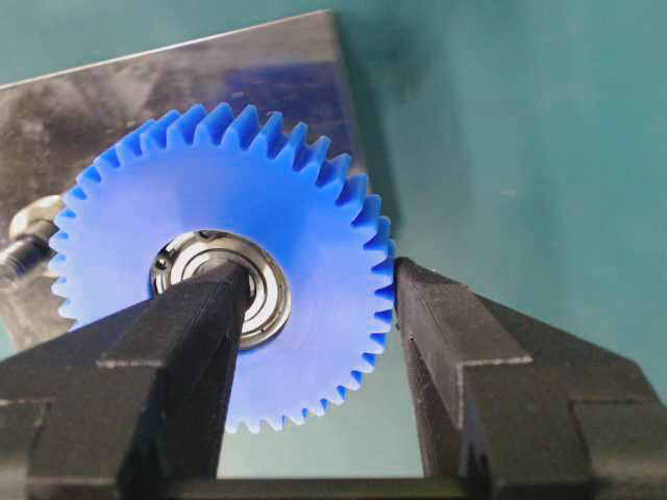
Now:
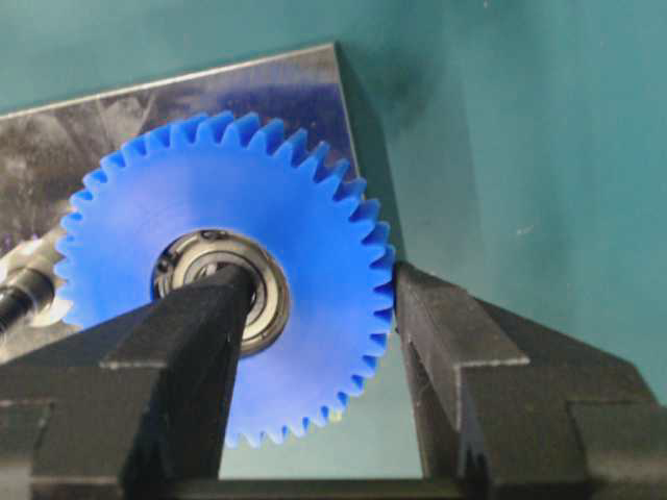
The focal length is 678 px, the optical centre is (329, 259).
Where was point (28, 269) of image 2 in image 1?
[45, 220]
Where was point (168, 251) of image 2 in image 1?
moved
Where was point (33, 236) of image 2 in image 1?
[49, 196]
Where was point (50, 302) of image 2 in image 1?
hidden
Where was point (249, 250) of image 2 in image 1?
moved
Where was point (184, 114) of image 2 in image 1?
[190, 77]
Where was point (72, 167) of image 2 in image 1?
[86, 128]
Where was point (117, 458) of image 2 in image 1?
on the gripper
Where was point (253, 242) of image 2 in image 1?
moved
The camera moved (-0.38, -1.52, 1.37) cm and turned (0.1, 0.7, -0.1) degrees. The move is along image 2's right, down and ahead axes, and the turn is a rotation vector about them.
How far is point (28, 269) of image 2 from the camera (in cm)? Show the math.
In image 1: (45, 220)
Lens distortion: small
With the camera's turn undone = (45, 220) rotated by (-0.1, -0.7, 0.1) degrees = (35, 220)
Shift in y = 220 - 269 = -49 px
Pixels from centre = 220 - 259 = -39 px
Depth = (focal length * move down - pixels from centre * move ahead) / shift = (678 * (-1.52) - (-39) * 1.37) / (-49) = (-1030.56 - (-53.43)) / (-49) = -977.13 / (-49) = 19.9 cm
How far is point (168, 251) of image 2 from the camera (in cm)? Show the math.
In image 1: it moved, so can't triangulate
Depth ~ 16.0 cm
